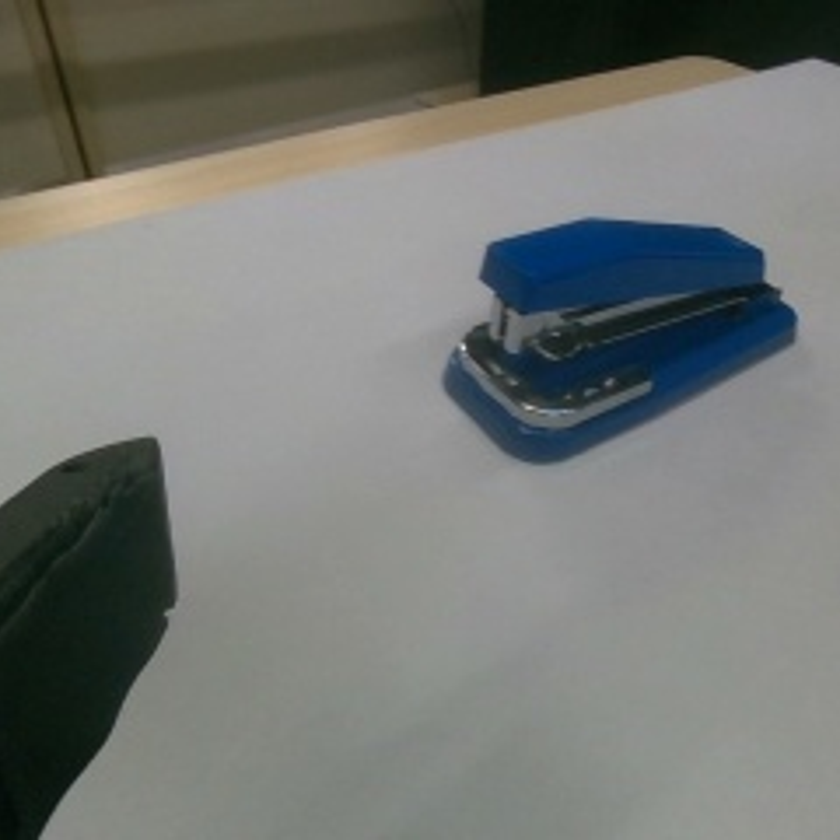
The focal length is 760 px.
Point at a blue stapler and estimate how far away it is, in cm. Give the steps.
Pixel: (638, 306)
Edge pixels: (448, 391), (746, 242)
Span in the image = √((746 − 448)² + (391 − 242)²) = 333 px
Physical span ≈ 11.8 cm
Distance from the camera = focal length × physical span / span in the image = 760 × 11.8 / 333 = 26.9 cm
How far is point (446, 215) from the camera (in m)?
0.357
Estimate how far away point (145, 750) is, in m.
0.166
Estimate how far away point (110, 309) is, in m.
0.291
